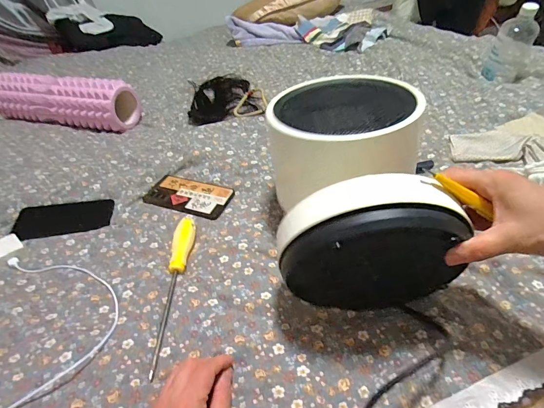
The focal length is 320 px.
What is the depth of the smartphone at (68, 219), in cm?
57.6
